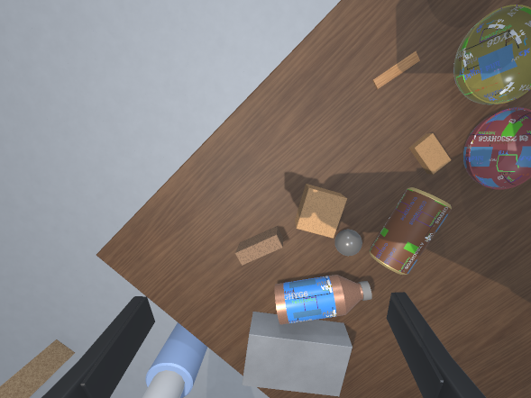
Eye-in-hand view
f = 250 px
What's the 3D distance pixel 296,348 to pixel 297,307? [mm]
79mm

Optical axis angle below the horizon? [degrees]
78°

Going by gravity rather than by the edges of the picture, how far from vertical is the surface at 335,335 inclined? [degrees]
0°

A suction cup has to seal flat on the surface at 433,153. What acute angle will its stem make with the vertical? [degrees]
0°

